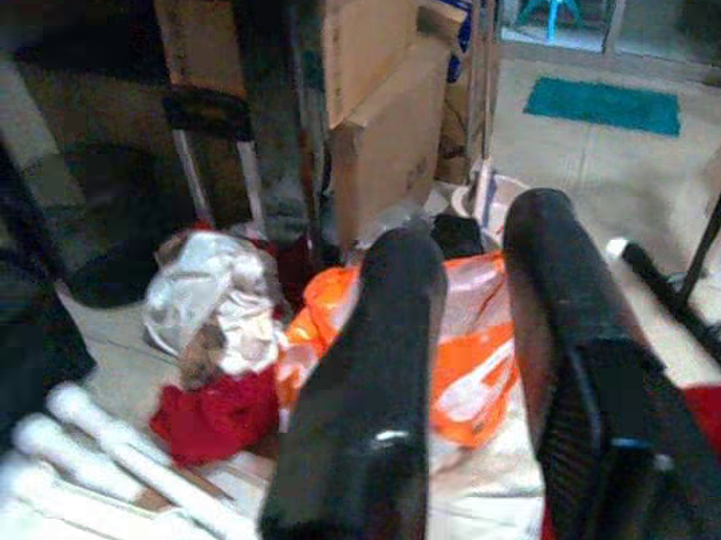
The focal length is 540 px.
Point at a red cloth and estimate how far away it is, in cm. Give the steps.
Position in the image: (207, 425)
Edges: (209, 385), (223, 458)
Span in pixels = sqrt((223 - 209)^2 + (458 - 385)^2) = 74 px
Physical span: about 11.4 cm
Distance from the camera = focal length * physical span / span in pixels = 540 * 11.4 / 74 = 83.2 cm
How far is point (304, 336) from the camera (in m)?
0.663
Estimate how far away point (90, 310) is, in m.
0.992
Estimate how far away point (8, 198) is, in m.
0.978
